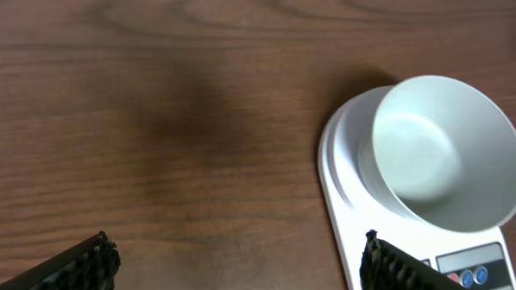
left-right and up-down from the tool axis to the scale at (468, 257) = right by 8 in, down by 5 in
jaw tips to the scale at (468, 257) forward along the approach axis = 4 in
